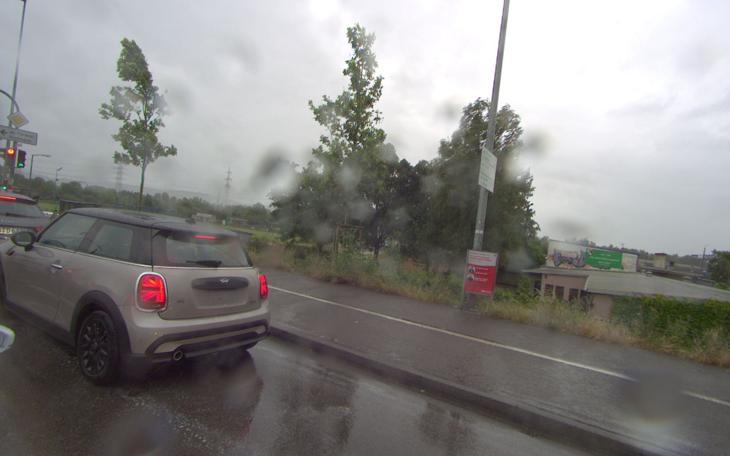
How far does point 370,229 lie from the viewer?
4001 cm

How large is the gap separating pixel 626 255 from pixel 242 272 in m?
55.2

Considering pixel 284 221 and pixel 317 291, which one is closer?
pixel 317 291

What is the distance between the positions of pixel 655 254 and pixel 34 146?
6989cm

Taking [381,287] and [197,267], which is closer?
[197,267]

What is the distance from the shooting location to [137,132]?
1642 cm

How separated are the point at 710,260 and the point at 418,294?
92740 millimetres

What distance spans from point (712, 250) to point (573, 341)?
9101 cm

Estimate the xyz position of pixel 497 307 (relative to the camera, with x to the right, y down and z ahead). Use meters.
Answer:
(2.67, 1.36, 7.64)

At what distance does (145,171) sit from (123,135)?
6.78 ft

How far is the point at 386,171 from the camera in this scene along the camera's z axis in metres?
10.7

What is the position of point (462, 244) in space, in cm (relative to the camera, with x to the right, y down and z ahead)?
(825, 49, 3233)

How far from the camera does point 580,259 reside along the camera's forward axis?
49886 mm

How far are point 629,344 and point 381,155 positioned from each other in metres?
6.91

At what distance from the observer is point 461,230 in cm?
3487

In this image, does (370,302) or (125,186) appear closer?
(370,302)

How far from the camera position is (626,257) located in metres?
47.3

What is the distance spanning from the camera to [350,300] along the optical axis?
9.62 metres

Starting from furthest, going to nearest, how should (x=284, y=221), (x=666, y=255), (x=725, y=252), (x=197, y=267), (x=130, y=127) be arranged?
(x=725, y=252) > (x=666, y=255) > (x=284, y=221) > (x=130, y=127) > (x=197, y=267)

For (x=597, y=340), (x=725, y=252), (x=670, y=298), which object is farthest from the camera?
(x=725, y=252)

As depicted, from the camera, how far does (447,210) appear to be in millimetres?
36697

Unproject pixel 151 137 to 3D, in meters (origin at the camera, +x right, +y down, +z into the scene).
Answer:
(-9.30, -4.18, 16.21)

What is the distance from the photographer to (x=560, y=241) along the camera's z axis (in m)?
51.2
